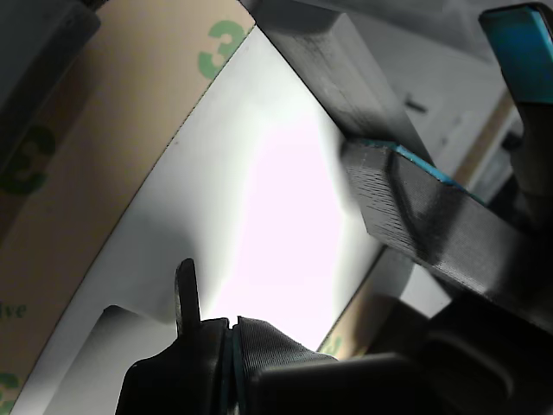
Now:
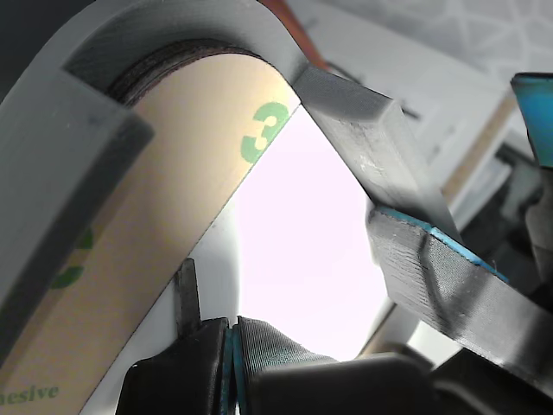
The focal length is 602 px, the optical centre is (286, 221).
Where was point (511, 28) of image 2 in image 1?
hidden
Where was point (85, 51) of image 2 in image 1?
out of view
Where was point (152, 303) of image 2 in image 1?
[117, 217]
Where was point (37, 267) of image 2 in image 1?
out of view
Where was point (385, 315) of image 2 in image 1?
[373, 261]
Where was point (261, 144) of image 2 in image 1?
[218, 61]
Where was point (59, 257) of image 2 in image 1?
[11, 135]
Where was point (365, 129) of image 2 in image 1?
[318, 43]
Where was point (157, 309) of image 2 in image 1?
[123, 226]
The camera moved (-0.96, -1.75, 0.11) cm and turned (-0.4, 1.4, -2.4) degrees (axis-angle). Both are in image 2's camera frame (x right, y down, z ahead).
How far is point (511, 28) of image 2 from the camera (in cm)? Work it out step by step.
Match in image 1: hidden, so can't triangulate
Estimated depth ≈ 203.8 cm
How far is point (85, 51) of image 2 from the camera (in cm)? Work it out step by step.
Match in image 1: out of view, so can't triangulate
Estimated depth ≈ 7.9 cm
